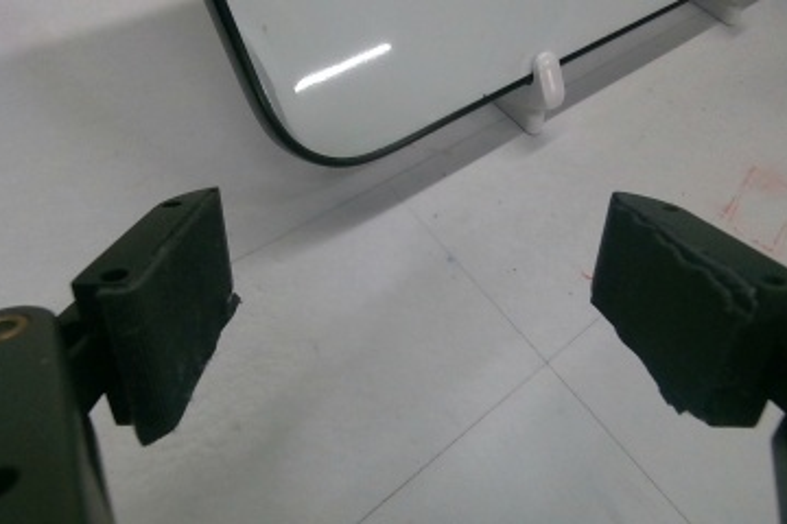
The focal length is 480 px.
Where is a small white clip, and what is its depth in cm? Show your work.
Position in the image: (536, 97)
Opposite edges: (514, 121), (560, 69)
Size in pixels = √((560 - 514)² + (121 - 69)²) = 69 px
Actual size ≈ 2.9 cm
Distance from the camera = focal length · actual size / size in pixels = 480 · 2.9 / 69 = 20.2 cm
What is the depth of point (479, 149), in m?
0.208
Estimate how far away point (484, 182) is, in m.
0.199
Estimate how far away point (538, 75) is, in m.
0.191
